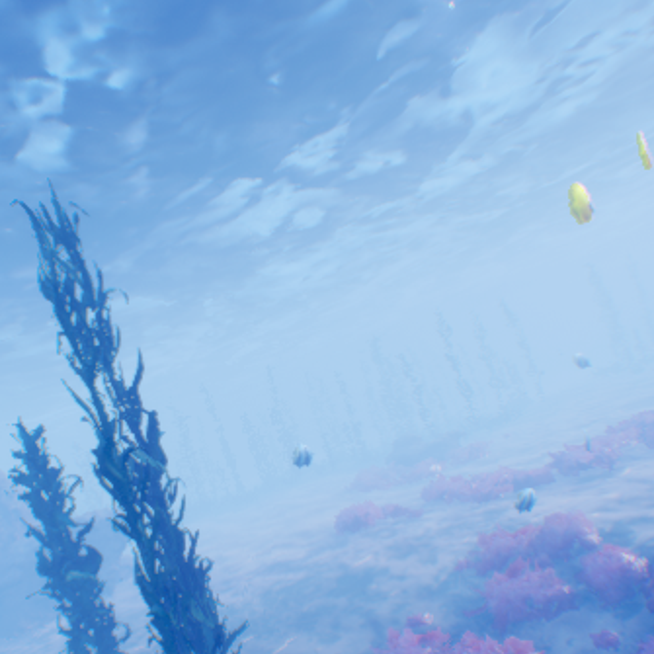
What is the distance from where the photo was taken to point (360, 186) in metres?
28.6

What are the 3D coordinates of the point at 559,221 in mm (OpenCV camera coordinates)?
(17774, -7746, 53942)

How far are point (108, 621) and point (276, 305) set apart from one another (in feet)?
125

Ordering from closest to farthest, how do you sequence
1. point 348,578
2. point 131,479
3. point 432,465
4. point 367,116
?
1. point 131,479
2. point 348,578
3. point 367,116
4. point 432,465

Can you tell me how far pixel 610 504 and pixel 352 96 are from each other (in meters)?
13.7

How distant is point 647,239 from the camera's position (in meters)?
88.5

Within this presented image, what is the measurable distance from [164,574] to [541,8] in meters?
18.9

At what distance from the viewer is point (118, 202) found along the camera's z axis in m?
21.1

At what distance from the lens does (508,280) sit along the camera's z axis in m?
81.0

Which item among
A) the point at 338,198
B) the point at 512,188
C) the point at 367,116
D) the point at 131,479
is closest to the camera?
the point at 131,479

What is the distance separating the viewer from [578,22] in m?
21.7

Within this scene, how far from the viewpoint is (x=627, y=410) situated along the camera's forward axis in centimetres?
2819

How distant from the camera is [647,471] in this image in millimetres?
16102

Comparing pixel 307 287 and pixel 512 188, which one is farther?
pixel 307 287

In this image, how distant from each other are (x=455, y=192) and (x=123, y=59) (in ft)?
76.1

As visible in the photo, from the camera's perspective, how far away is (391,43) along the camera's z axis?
1851 cm

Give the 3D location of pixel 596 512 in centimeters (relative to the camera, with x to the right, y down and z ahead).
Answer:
(560, 402, 1368)

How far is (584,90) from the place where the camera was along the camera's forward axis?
27.6m

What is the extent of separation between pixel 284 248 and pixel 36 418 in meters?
40.2

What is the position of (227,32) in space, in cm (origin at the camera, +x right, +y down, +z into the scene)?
(-241, -659, 1517)

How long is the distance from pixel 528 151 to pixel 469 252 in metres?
21.2

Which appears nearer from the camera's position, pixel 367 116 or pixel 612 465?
pixel 612 465

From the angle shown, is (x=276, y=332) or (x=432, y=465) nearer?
(x=432, y=465)
